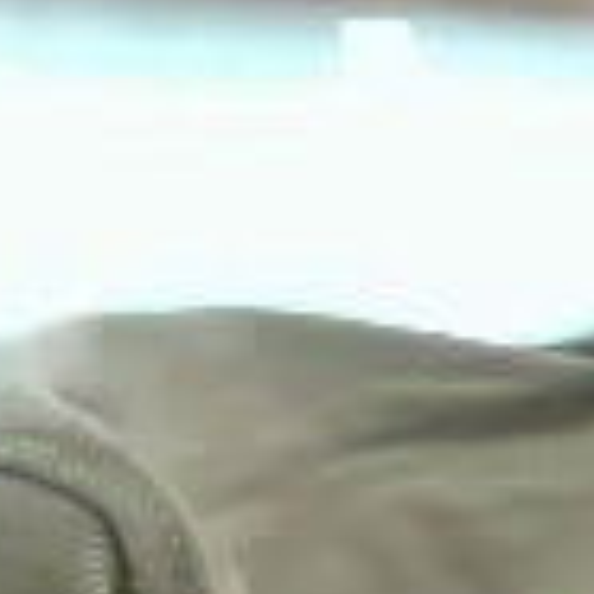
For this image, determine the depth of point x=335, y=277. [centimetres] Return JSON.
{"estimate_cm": 76.4}

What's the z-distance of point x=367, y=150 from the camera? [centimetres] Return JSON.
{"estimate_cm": 83.1}

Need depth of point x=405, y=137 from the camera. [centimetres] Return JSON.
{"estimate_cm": 85.5}

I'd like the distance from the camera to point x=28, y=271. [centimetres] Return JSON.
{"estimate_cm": 65.2}

